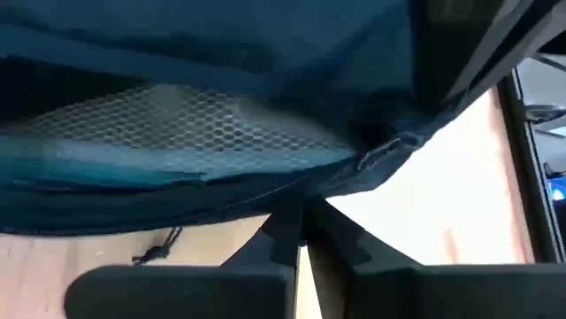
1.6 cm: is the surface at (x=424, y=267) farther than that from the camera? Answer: Yep.
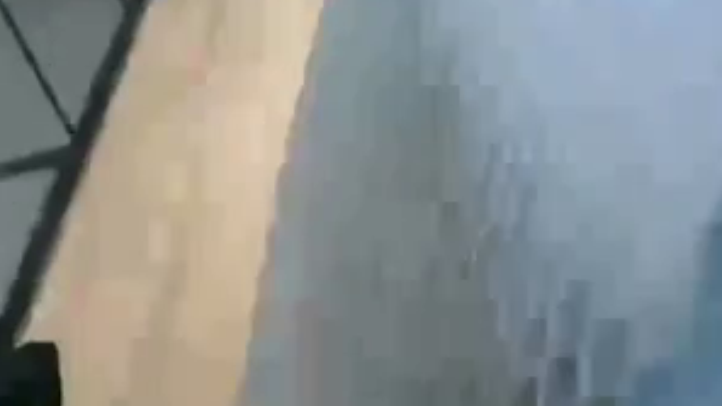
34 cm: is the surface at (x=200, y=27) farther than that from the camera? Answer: Yep.
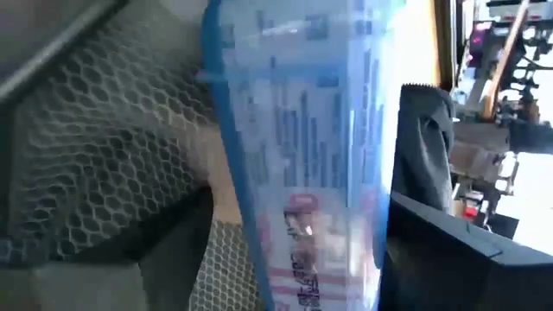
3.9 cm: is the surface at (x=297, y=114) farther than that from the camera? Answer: Yep.
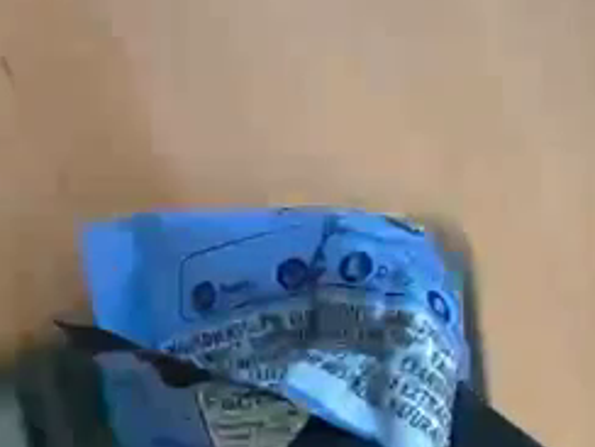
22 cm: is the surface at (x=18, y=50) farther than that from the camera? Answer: Nope.
